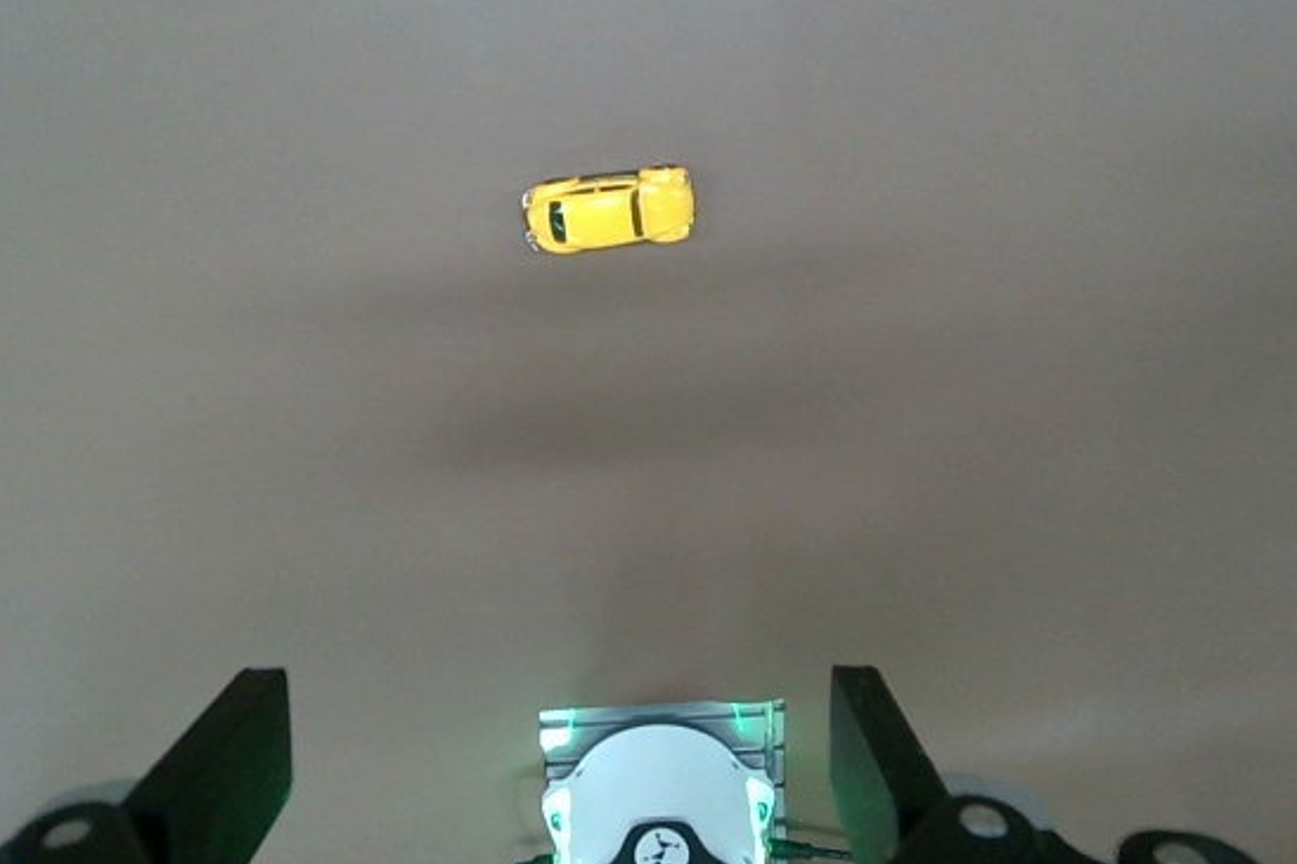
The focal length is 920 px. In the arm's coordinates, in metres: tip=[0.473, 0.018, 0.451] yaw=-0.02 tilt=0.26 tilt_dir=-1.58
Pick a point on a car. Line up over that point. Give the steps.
Car: at (626, 207)
Spot straight below the gripper: (600, 197)
Error right in the image ≈ 0.016 m
Error up in the image ≈ -0.006 m
Image right, in the arm's axes = (cos(yaw), sin(yaw)) = (cos(-0.02), sin(-0.02)) = (1.000, -0.020)
Image up, in the arm's axes = (-sin(yaw), cos(yaw)) = (0.020, 1.000)
Move = error right * image right + error up * image up = 0.016 * (1.000, -0.020) + (-0.006) * (0.020, 1.000) = (0.016, -0.006) m
Target = tip + move = (0.473, 0.018) + (0.016, -0.006) = (0.489, 0.012) m
Distance to move = sqrt(0.016^2 + (-0.006)^2) = 0.017 m
Lined up before moving (within 0.02 m)? 0.017 < 0.02, so yes
